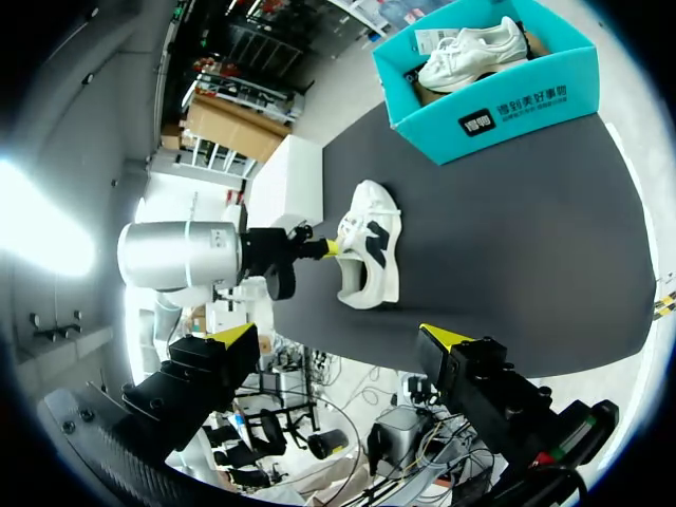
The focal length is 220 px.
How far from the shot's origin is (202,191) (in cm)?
432.6

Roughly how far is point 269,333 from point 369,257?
2855 millimetres

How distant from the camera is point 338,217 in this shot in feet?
2.13

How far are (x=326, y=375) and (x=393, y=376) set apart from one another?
2.460ft

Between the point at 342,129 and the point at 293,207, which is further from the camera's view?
the point at 342,129

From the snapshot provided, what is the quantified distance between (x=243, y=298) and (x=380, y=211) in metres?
3.42

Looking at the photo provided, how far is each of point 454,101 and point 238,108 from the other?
355.9 centimetres

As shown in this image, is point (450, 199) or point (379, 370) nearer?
point (450, 199)

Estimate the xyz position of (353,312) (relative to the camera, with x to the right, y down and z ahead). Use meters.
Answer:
(0.035, 0.160, 0.552)

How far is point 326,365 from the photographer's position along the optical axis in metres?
1.76

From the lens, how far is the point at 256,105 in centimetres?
276.6

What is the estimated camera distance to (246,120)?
2.86 meters

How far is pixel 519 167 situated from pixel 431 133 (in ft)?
0.55

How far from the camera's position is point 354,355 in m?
0.53

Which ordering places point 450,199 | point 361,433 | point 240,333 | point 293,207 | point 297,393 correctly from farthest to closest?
1. point 297,393
2. point 361,433
3. point 293,207
4. point 450,199
5. point 240,333

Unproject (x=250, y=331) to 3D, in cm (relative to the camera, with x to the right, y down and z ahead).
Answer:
(-4.4, 4.1, 9.9)

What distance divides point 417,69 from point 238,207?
173.5 cm

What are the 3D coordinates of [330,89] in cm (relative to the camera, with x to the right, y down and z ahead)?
(-13.0, -218.3, 248.7)

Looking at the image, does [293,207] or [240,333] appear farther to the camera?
[293,207]

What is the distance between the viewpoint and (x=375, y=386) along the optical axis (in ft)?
4.42

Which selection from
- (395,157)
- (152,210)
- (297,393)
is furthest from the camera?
(152,210)

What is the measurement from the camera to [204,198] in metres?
4.37

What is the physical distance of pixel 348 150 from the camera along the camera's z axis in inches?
25.73
